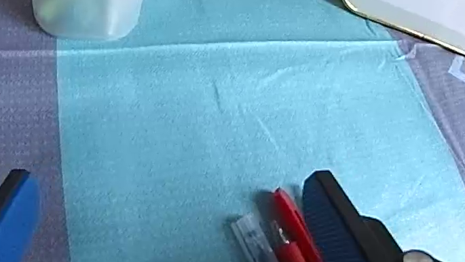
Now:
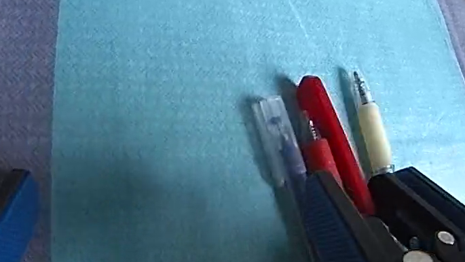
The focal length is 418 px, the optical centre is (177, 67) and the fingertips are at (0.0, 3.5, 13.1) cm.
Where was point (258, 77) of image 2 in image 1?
[234, 197]
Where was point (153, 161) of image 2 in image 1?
out of view
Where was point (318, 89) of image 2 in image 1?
[286, 200]
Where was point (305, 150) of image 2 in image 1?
[279, 253]
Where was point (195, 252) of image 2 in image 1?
out of view
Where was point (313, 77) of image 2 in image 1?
[281, 190]
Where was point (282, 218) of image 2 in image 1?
out of view
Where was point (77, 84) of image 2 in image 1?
[86, 233]
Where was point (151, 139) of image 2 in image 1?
out of view
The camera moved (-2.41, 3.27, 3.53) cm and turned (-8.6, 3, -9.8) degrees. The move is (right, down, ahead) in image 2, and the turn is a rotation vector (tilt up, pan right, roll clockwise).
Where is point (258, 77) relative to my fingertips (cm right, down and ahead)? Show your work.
Same point in image 1: (234, 197)
Lens distortion: small
Without the rotation = (234, 197) rotated by (8.6, -3, 9.8) degrees = (194, 136)
Parallax in x = 194 - 258 = -64 px
Pixels from centre = 194 - 177 = 17 px
Depth = (focal length * move right - pixels from centre * move ahead) / parallax = (418 * (-2.41) - 17 * 3.53) / (-64) = (-1007.38 - 60.01) / (-64) = -1067.39 / (-64) = 16.7 cm
Right of the camera = (x - centre x) * depth / focal length = (258 - 177) * 16.7 / 418 = 3.2 cm
Down from the camera = (y - centre y) * depth / focal length = (77 - 67) * 16.7 / 418 = 0.4 cm
From the fingertips = (right, down, depth) - fingertips = (3.2, 0.4, 16.7) - (0.0, 3.5, 13.1) = (3.2, -3.1, 3.6) cm
Would closing now pinch that exact spot? no
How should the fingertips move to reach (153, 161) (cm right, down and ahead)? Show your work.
Same point in image 1: out of view, so can't triangulate
Depth ≈ 13.8 cm
Right of the camera = (x - centre x) * depth / focal length = (153 - 177) * 13.8 / 418 = -0.8 cm
Down from the camera = (y - centre y) * depth / focal length = (161 - 67) * 13.8 / 418 = 3.1 cm
From the fingertips = (right, down, depth) - fingertips = (-0.8, 3.1, 13.8) - (0.0, 3.5, 13.1) = (-0.8, -0.4, 0.7) cm
Would closing now pinch that exact spot? maybe
